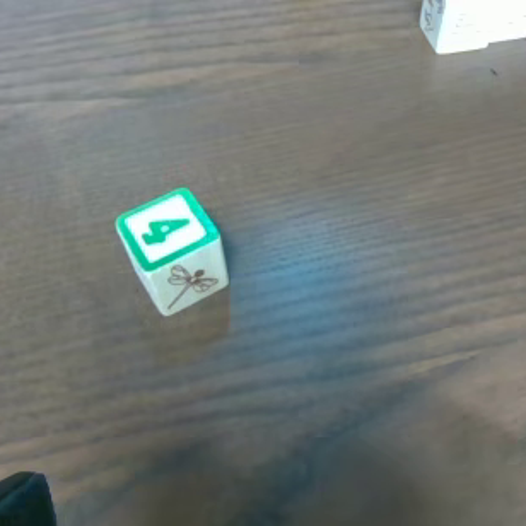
How wide do my fingers need to spread to hold the butterfly block near <168, 231>, in cm? Leave out the unit.
=> 3.1
distance from camera to the butterfly block near <168, 231>, in cm? Leave out the unit.
=> 19.8
